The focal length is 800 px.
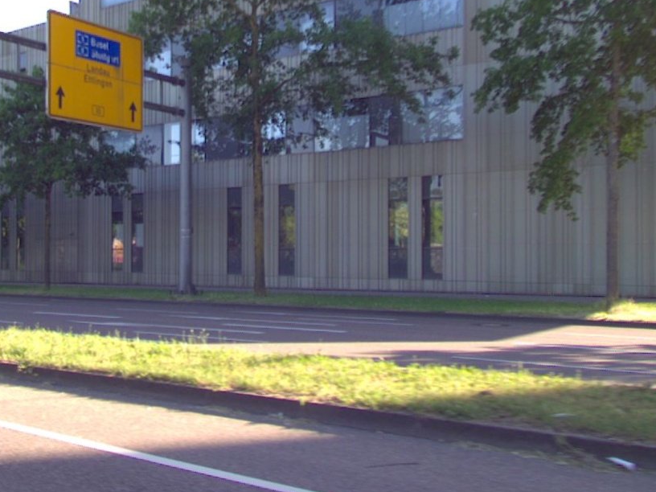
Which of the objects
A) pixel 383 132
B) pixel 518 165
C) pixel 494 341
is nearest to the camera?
pixel 494 341

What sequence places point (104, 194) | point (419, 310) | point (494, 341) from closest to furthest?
point (494, 341)
point (419, 310)
point (104, 194)

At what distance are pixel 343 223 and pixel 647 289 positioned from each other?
34.2 feet

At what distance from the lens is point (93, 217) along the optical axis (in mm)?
38100

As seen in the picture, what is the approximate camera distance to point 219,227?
34.5 meters

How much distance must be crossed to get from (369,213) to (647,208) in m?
9.16

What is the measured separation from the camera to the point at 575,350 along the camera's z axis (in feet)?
42.6

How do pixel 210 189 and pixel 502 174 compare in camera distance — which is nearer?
pixel 502 174

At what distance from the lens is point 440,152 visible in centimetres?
2985

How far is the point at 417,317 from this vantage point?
21.4m

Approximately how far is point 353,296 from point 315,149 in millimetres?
7470

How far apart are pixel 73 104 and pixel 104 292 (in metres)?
12.3

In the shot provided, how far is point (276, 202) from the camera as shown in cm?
3305

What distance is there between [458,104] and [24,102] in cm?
1665

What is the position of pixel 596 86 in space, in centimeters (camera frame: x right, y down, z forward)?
(685, -409, 2273)

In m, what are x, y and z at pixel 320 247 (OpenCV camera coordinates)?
(-0.39, 0.04, 32.12)

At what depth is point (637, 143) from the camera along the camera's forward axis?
2335 centimetres

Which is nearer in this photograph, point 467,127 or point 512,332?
point 512,332

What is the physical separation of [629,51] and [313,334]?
11416 mm

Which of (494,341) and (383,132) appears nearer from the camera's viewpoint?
(494,341)

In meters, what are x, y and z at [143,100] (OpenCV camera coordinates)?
(-5.71, -4.40, 24.30)

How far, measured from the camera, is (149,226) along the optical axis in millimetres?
36382

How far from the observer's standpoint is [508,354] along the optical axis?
11948mm
